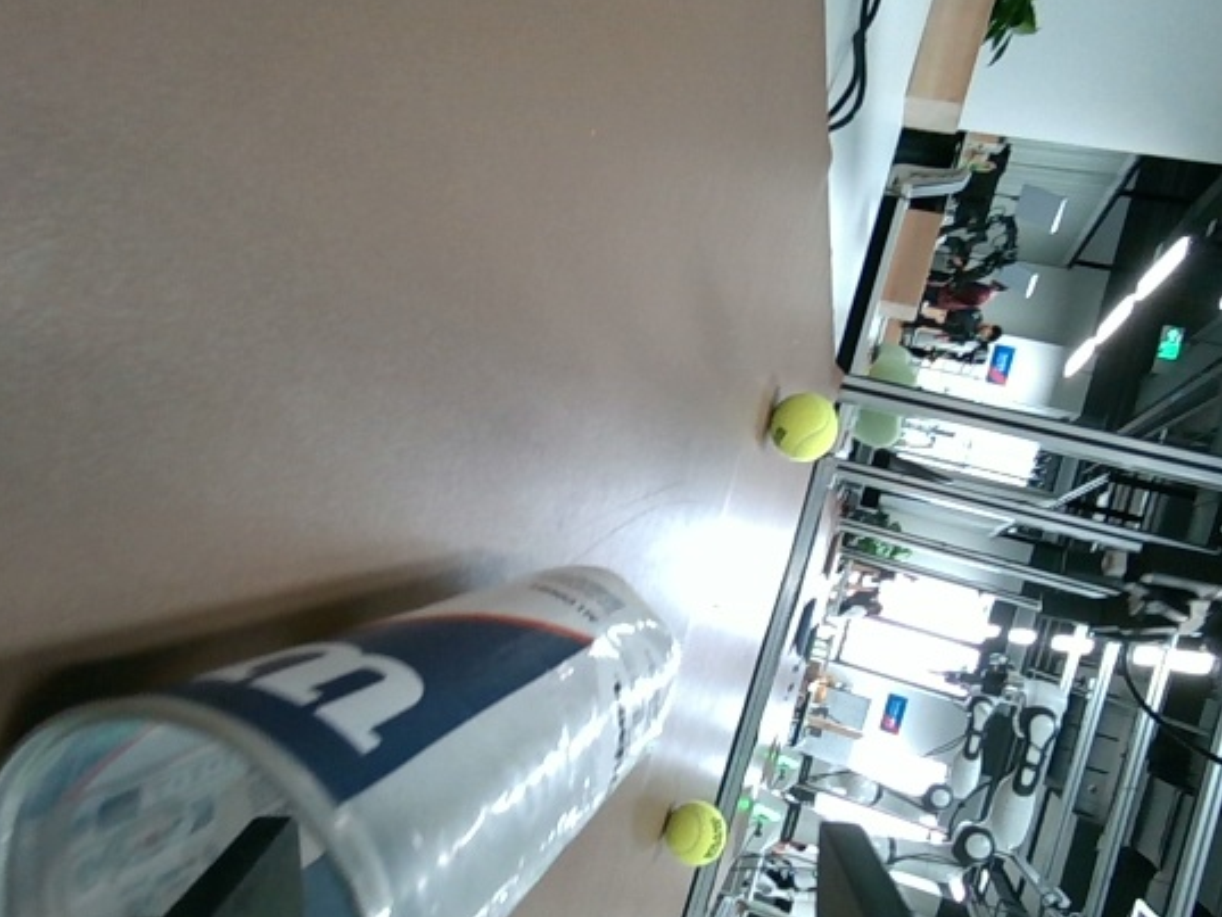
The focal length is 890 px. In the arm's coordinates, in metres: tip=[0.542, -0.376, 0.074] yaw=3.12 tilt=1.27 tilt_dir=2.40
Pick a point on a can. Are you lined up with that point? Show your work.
Can: pixel (392, 767)
Going straight down, the gripper lands at: (474, 838)
Error right in the image ≈ -0.001 m
Error up in the image ≈ 0.020 m
Image right, in the arm's axes = (cos(yaw), sin(yaw)) = (cos(3.12), sin(3.12)) = (-1.000, 0.022)
Image up, in the arm's axes = (-sin(yaw), cos(yaw)) = (-0.022, -1.000)
Move = error right × image right + error up × image up = -0.001 × (-1.000, 0.022) + 0.020 × (-0.022, -1.000) = (0.001, -0.020) m
Goal = tip + move = (0.542, -0.376) + (0.001, -0.020) = (0.543, -0.396) m
Distance to move = √(0.001² + (-0.020)²) = 0.02002 m
Lined up (within 0.02 m)? 0.02002 ≥ 0.02, so no
